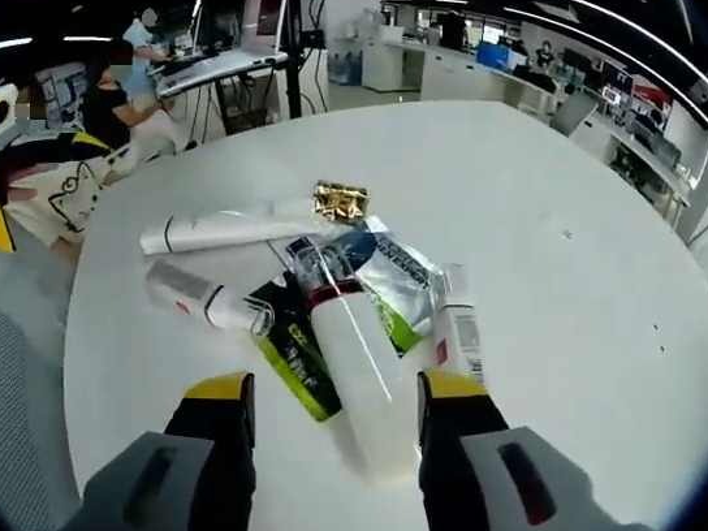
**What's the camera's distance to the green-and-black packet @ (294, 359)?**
18.3 cm or so.

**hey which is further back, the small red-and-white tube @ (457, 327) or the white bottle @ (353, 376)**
The small red-and-white tube is farther.

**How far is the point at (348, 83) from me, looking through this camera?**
That's 326.6 cm.

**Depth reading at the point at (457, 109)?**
I'd estimate 60.5 cm.

